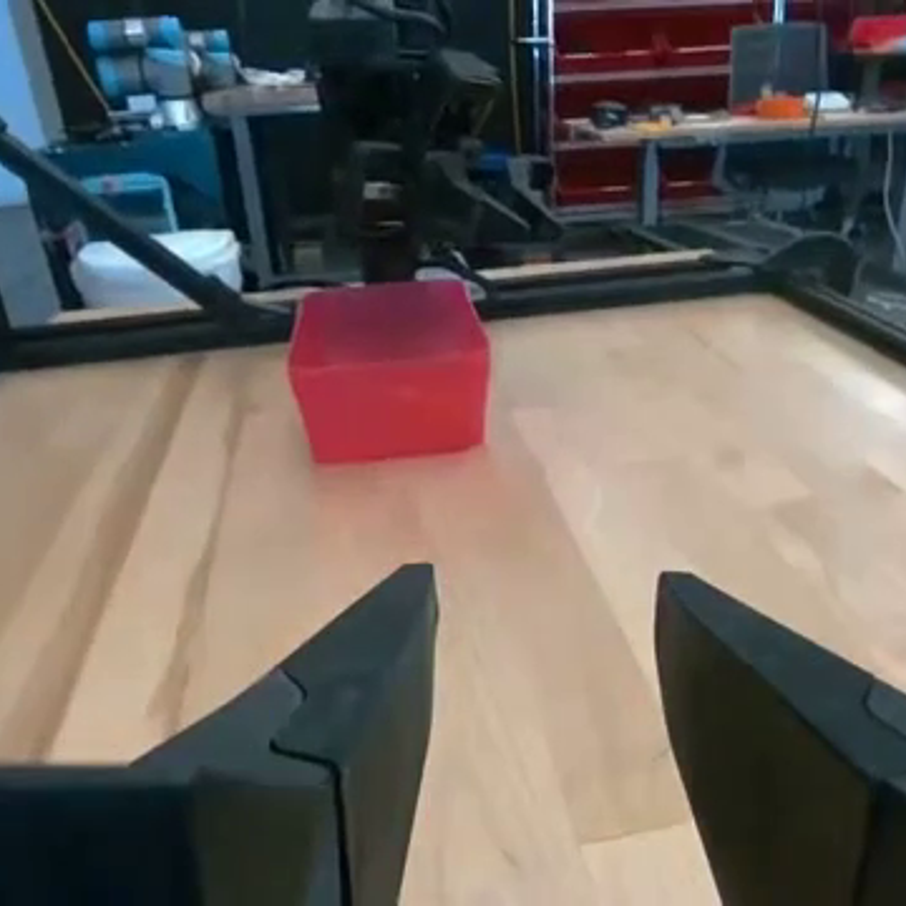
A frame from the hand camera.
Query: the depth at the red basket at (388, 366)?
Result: around 488 mm
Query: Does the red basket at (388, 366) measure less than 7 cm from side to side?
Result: no
